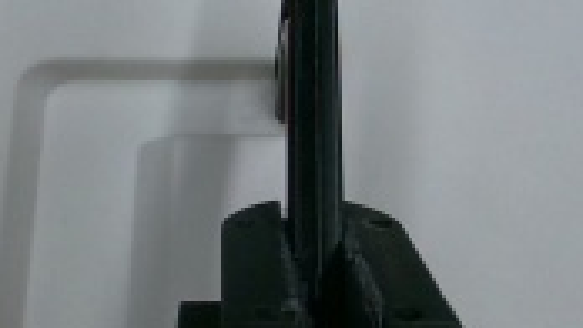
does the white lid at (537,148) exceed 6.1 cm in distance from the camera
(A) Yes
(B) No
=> (A) Yes
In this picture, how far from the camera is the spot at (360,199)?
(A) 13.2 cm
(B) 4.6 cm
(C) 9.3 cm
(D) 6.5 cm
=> (A) 13.2 cm
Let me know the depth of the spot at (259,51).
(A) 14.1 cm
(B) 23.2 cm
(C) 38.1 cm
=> (A) 14.1 cm
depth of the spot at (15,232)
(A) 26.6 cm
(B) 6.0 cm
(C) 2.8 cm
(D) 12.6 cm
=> (D) 12.6 cm
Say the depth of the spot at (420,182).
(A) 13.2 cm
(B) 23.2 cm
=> (A) 13.2 cm
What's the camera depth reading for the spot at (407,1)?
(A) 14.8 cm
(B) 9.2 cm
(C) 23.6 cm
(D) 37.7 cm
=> (A) 14.8 cm
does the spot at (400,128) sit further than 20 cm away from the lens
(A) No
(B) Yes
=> (A) No
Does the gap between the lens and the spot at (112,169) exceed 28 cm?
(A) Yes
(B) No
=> (B) No
